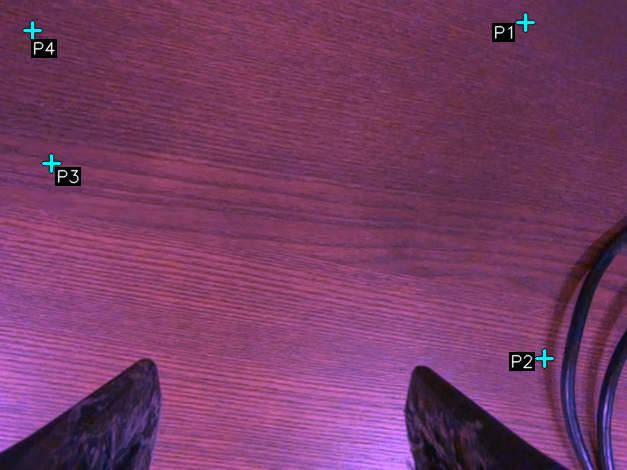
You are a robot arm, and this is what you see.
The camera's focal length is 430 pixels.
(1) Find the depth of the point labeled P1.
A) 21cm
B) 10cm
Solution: A)
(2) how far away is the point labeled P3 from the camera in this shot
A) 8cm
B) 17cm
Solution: B)
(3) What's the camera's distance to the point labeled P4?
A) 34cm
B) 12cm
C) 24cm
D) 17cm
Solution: D)
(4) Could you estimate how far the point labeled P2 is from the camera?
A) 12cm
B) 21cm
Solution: B)
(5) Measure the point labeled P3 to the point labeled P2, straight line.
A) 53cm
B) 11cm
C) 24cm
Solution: C)
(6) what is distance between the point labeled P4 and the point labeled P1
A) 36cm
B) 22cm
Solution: B)
